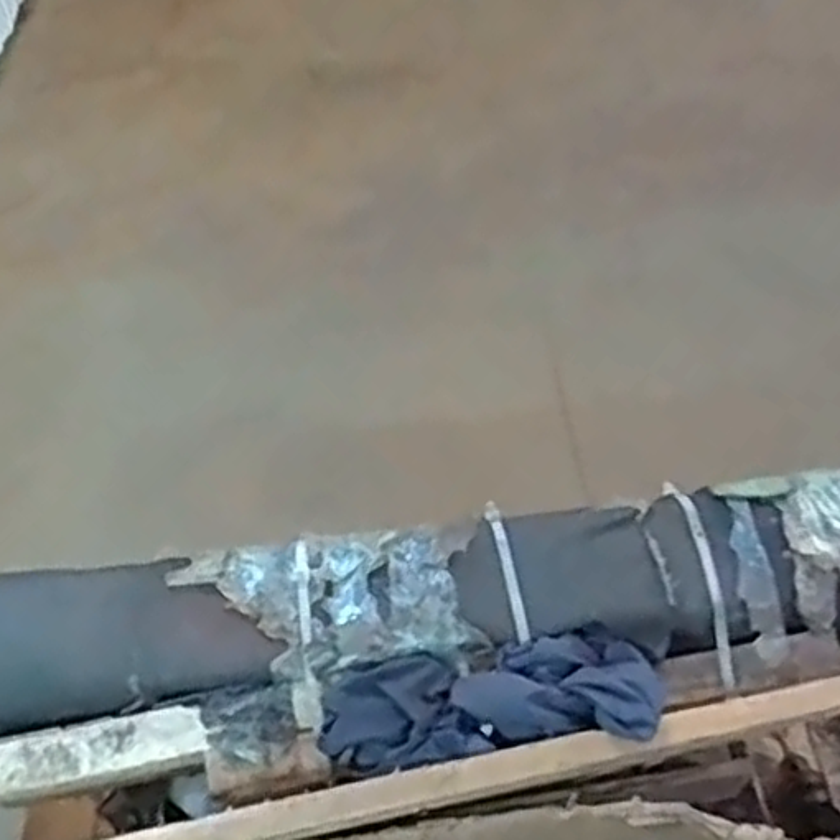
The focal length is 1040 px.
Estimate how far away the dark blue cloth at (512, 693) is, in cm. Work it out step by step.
Endpoints: (320, 730), (664, 684)
Physical span ~ 23.1 cm
Span in pixels = sqrt((664 - 320)**2 + (730 - 684)**2) = 347 px
Distance = focal length * physical span / span in pixels = 1040 * 23.1 / 347 = 69.2 cm
